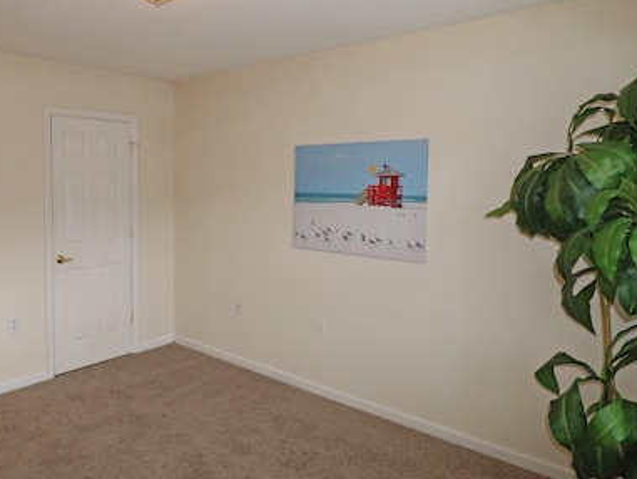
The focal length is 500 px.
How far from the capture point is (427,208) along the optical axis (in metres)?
3.08

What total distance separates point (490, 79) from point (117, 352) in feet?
11.5

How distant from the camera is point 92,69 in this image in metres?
3.74

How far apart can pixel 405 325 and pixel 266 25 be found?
1.97 m

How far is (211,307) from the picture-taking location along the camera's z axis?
4.33 m

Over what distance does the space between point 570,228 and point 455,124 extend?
1.12 meters

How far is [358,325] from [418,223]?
82 centimetres

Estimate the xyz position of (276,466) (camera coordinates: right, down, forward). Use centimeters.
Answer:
(-24, 120, 277)

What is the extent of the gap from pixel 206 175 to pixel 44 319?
171 cm

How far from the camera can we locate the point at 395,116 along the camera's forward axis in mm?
3152

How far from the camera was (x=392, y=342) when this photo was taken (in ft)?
10.9

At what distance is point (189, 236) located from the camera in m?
4.43

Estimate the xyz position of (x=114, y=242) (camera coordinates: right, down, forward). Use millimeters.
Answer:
(-1727, 19, 4077)

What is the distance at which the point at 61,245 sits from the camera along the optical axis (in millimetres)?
3689

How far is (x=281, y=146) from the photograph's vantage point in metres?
3.71

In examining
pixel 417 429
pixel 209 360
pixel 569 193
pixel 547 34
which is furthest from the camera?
pixel 209 360

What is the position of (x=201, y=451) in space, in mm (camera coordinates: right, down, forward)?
(-673, 1186, 2864)

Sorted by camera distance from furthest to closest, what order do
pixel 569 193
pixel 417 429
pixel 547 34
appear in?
pixel 417 429 → pixel 547 34 → pixel 569 193

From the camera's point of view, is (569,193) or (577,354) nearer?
(569,193)

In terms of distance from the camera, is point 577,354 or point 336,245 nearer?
point 577,354

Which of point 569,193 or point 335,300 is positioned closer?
point 569,193

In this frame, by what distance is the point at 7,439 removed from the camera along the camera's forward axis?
9.26ft

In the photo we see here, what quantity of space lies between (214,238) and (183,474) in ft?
6.61
